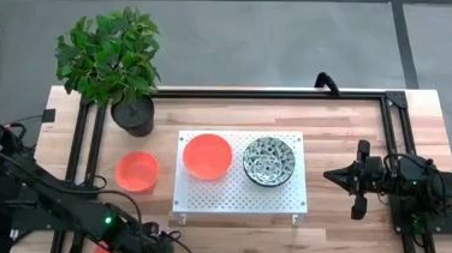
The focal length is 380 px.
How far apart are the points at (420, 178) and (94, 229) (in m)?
0.658
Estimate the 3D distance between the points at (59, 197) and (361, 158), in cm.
67.0
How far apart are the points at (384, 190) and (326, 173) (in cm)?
13.5
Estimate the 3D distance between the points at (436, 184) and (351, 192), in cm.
18.4
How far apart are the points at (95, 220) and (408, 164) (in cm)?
64.2
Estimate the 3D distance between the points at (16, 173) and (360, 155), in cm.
73.6
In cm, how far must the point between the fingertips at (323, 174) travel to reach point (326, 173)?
0.8
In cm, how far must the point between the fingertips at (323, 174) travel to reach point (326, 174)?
0.9
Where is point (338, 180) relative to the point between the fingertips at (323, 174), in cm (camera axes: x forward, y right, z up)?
-1.6, 3.1, -1.3
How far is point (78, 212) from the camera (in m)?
0.720
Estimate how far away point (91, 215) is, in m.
0.729
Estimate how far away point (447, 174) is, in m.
0.857
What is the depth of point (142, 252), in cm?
73.3
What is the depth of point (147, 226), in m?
0.922
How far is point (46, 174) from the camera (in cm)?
68.9
